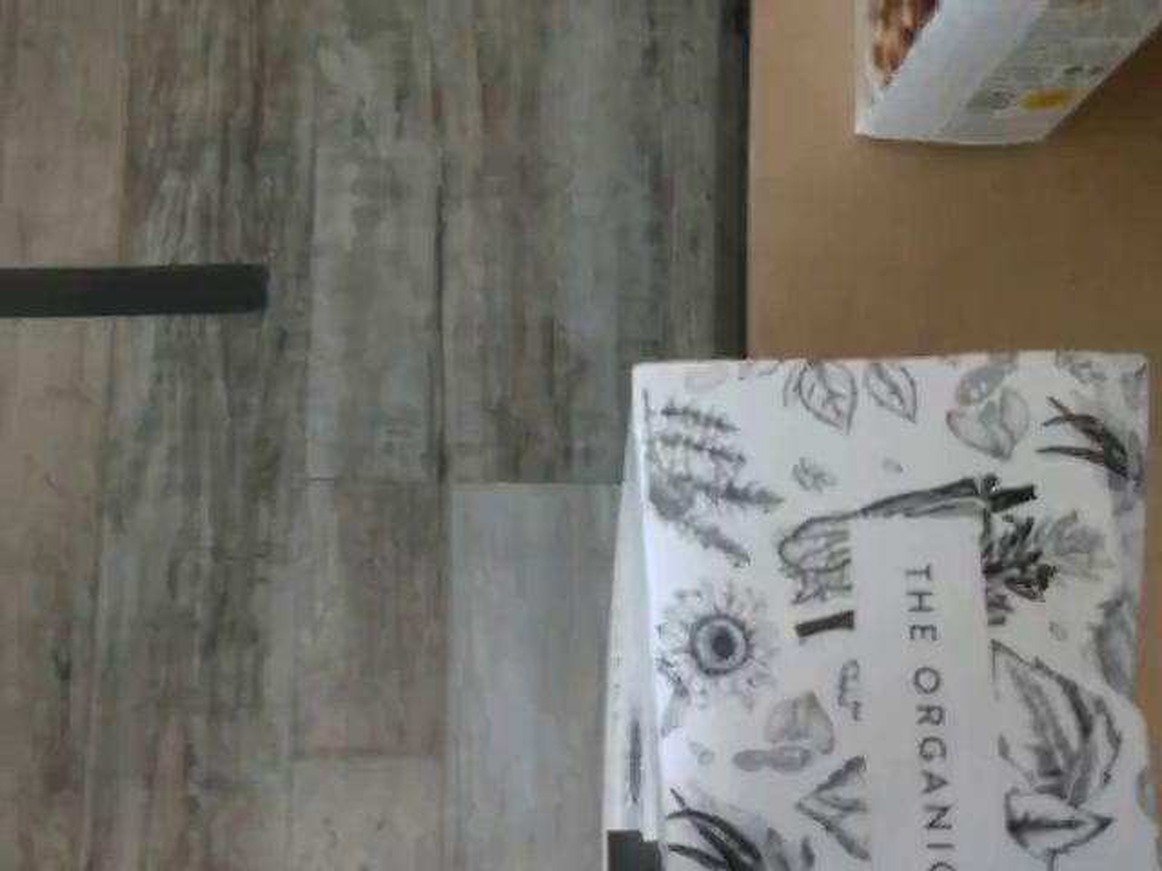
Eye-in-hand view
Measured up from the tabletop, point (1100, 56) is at 0.058 m.
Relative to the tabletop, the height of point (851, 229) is 0.000 m.
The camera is 0.327 m above the tabletop.
